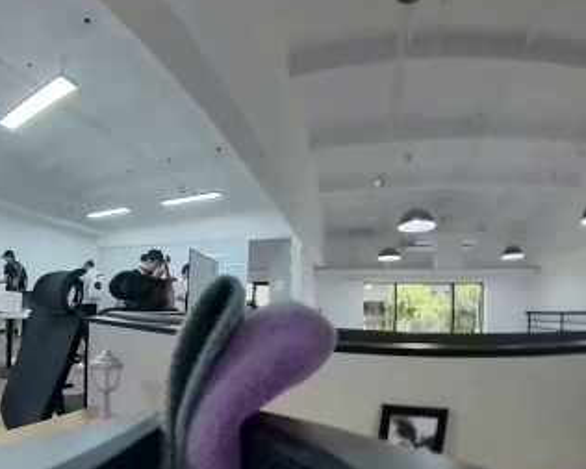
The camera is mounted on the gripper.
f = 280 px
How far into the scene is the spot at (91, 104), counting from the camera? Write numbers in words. two hundred seventy-nine centimetres
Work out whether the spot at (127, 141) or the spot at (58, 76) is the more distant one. the spot at (127, 141)
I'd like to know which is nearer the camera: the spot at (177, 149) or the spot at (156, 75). the spot at (156, 75)
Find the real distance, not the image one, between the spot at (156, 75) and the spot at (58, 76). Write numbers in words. one hundred twenty-six centimetres
